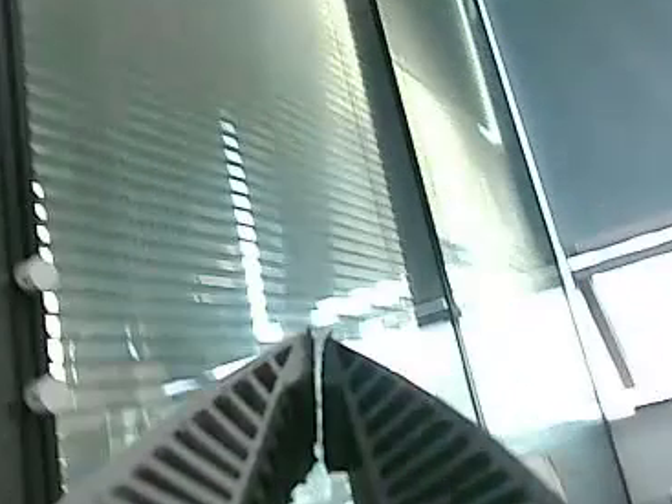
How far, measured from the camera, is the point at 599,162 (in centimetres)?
201.6

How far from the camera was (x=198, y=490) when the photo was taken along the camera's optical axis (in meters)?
0.097

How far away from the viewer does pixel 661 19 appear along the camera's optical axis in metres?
1.964

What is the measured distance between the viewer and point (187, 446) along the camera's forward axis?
102mm

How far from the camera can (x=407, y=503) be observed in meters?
0.099

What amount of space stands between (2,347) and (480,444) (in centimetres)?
58.5

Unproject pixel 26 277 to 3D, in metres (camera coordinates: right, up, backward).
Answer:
(-0.240, -0.019, -0.654)

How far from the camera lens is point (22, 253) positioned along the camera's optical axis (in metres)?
0.666

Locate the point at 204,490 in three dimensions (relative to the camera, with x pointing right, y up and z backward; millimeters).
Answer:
(-15, -27, -97)

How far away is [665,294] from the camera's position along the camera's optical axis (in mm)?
1981

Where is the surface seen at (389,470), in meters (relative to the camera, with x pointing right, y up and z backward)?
(0.007, -0.027, -0.104)

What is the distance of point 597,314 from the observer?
2050mm

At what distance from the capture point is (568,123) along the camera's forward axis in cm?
206.5
